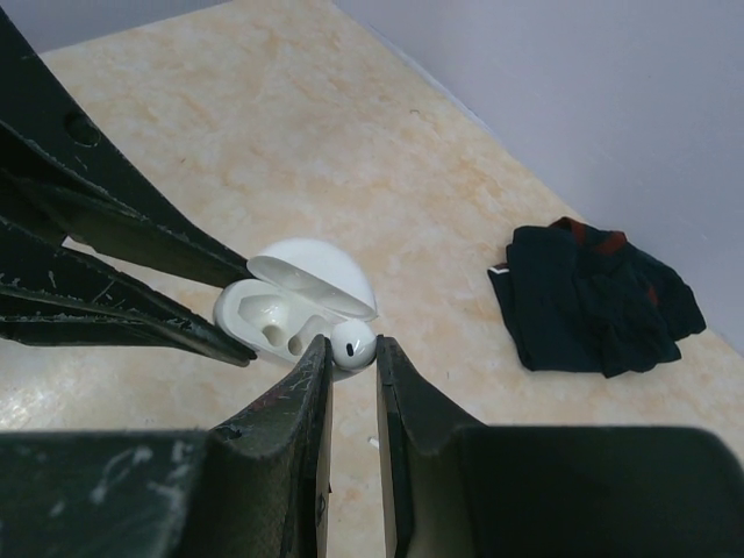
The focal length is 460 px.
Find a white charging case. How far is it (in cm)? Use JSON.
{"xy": [308, 287], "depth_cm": 14.8}
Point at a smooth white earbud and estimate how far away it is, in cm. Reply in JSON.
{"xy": [352, 337], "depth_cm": 14.0}
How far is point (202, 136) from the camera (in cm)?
52.7
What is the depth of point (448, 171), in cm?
61.3
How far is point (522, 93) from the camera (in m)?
0.616
